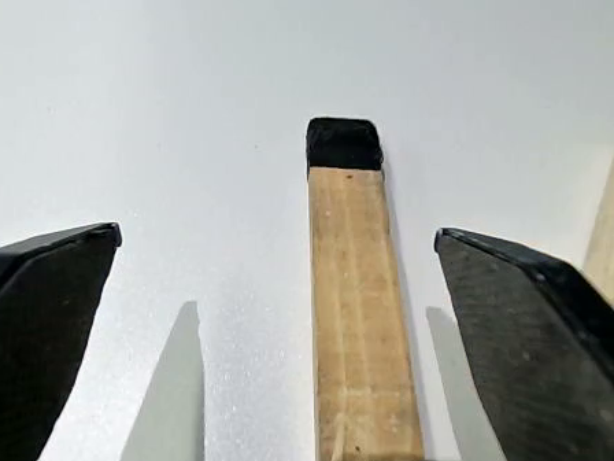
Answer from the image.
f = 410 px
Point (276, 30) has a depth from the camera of 19 cm.
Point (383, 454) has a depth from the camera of 10 cm.
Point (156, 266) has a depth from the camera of 13 cm.
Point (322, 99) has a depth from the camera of 17 cm.
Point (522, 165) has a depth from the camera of 16 cm.
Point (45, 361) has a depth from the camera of 7 cm.
